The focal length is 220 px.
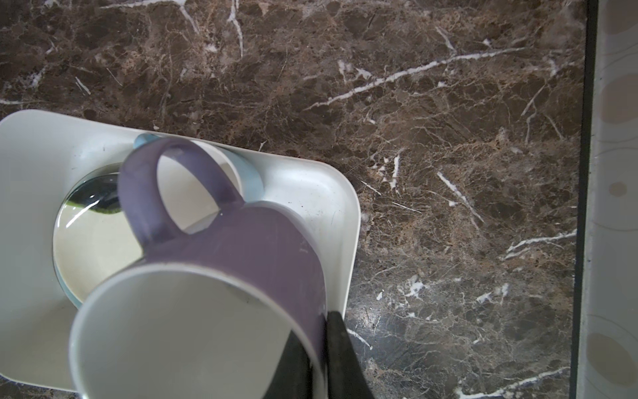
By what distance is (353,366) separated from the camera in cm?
6.5

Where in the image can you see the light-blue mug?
(251, 175)

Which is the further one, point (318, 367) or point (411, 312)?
point (411, 312)

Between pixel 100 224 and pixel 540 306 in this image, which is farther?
pixel 540 306

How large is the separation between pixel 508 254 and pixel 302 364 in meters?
0.33

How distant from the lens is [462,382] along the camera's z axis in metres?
0.30

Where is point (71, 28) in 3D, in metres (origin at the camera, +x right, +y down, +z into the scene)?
(-0.307, -0.197, 0.278)

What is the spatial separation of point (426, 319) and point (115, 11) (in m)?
0.54

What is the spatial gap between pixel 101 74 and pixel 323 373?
39.8 centimetres

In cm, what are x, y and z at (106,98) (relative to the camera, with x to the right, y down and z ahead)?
(-26.9, -11.7, 28.2)

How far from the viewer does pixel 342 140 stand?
0.28 metres

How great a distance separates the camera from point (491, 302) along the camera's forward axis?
292 mm

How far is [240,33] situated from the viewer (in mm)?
276

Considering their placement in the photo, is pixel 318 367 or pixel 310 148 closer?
pixel 318 367

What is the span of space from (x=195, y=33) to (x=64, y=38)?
6.46 inches

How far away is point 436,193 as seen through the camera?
0.933ft

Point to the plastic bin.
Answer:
(351, 221)

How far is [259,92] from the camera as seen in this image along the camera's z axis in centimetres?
28.0

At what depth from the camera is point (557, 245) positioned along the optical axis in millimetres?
286

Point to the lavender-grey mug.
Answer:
(248,251)
